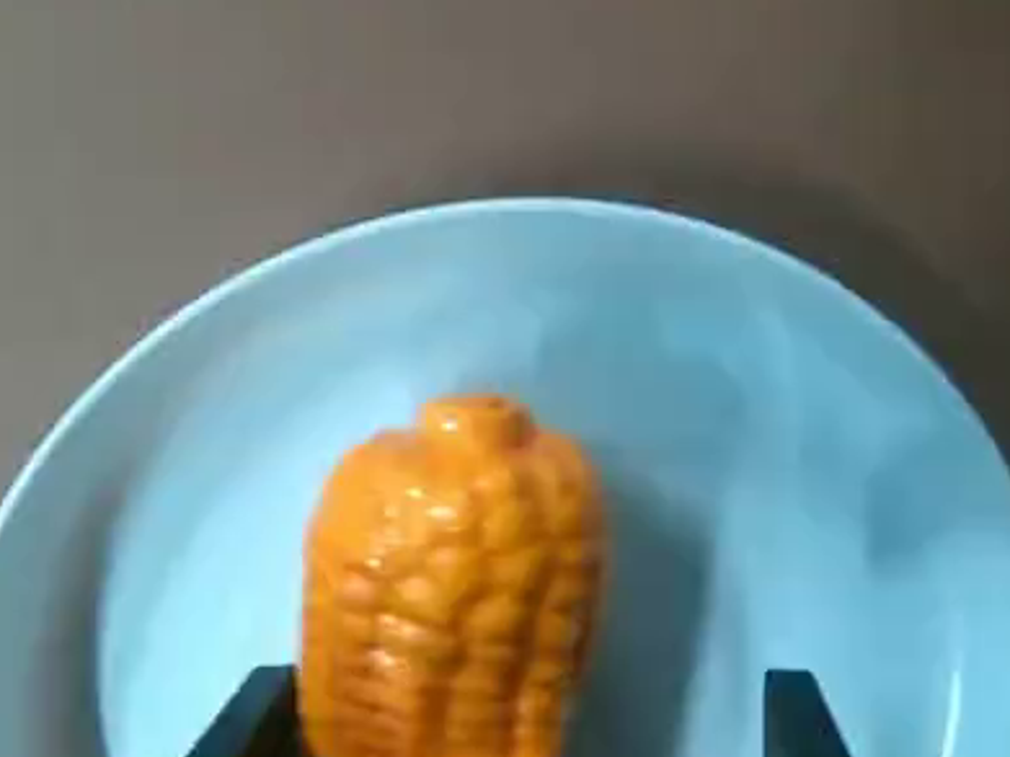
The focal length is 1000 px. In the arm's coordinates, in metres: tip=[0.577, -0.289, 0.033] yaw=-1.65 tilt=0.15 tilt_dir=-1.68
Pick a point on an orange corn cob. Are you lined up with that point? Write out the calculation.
Orange corn cob: at (450, 626)
Where the gripper would land: (540, 695)
Error right in the image ≈ -0.014 m
Error up in the image ≈ 0.019 m
Image right, in the arm's axes = (cos(yaw), sin(yaw)) = (cos(-1.65), sin(-1.65)) = (-0.079, -0.997)
Image up, in the arm's axes = (-sin(yaw), cos(yaw)) = (0.997, -0.079)
Move = error right × image right + error up × image up = -0.014 × (-0.079, -0.997) + 0.019 × (0.997, -0.079) = (0.020, 0.012) m
Target = tip + move = (0.577, -0.289) + (0.020, 0.012) = (0.597, -0.277) m
Distance to move = √(0.020² + 0.012²) = 0.023 m
Lined up (within 0.02 m)? 0.023 ≥ 0.02, so no
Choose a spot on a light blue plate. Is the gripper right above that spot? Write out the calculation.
Light blue plate: at (851, 497)
Where the gripper would land: (540, 695)
Error right in the image ≈ 0.058 m
Error up in the image ≈ 0.024 m
Image right, in the arm's axes = (cos(yaw), sin(yaw)) = (cos(-1.65), sin(-1.65)) = (-0.079, -0.997)
Image up, in the arm's axes = (-sin(yaw), cos(yaw)) = (0.997, -0.079)
Move = error right × image right + error up × image up = 0.058 × (-0.079, -0.997) + 0.024 × (0.997, -0.079) = (0.019, -0.060) m
Target = tip + move = (0.577, -0.289) + (0.019, -0.060) = (0.596, -0.349) m
Distance to move = √(0.019² + (-0.060)²) = 0.063 m
Lined up (within 0.02 m)? 0.063 ≥ 0.02, so no
